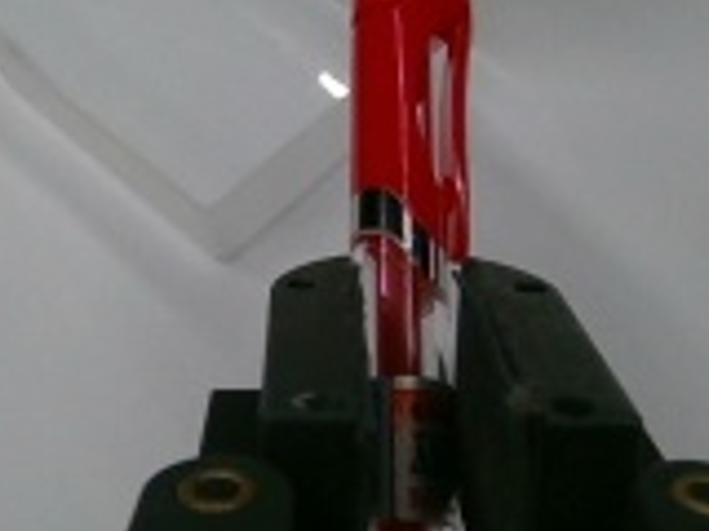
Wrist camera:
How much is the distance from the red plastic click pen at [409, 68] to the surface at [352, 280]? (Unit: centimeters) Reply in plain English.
It comes to 2.4 cm.
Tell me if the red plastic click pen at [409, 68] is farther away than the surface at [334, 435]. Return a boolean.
true
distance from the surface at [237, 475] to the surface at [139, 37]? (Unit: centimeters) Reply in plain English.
Looks like 17.2 cm.
